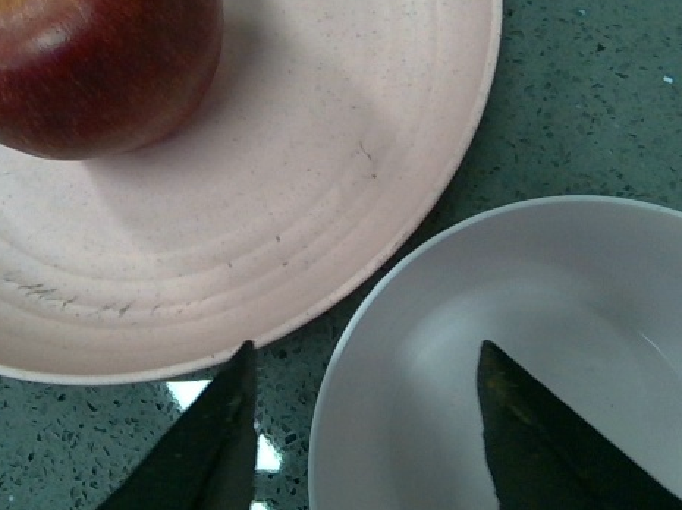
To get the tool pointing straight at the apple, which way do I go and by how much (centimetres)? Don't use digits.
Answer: left six centimetres / up five centimetres
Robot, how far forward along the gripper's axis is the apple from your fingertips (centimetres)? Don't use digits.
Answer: five centimetres
